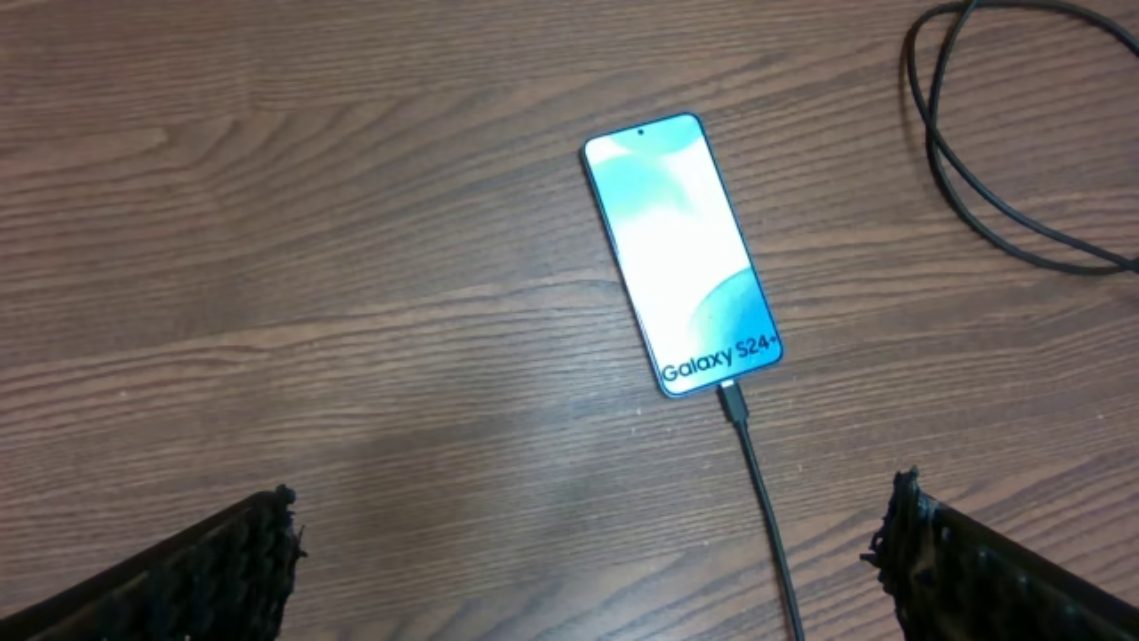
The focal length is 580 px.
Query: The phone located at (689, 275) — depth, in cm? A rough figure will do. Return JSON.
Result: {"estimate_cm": 33}
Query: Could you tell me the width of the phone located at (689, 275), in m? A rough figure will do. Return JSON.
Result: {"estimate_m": 0.07}
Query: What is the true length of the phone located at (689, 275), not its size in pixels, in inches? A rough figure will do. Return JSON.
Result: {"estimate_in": 6}
